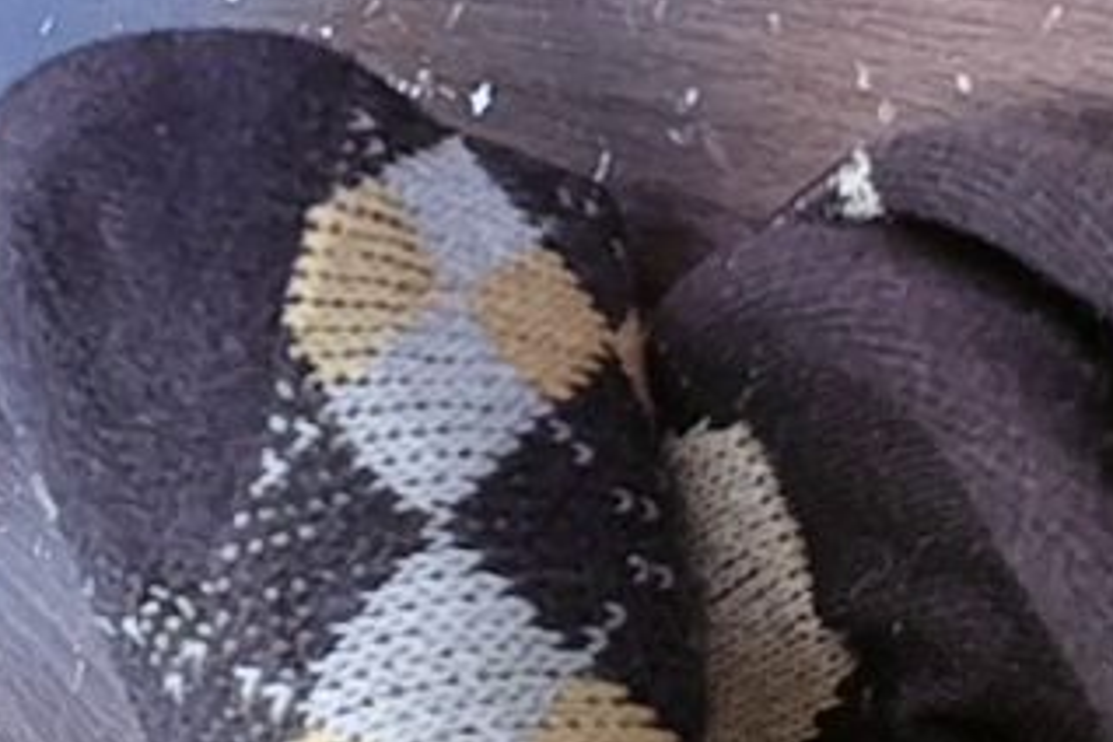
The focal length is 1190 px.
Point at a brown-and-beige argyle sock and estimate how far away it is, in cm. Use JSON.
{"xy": [425, 568], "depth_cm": 7.3}
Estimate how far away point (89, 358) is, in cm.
8.4
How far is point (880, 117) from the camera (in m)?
0.10
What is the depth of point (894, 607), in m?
0.08
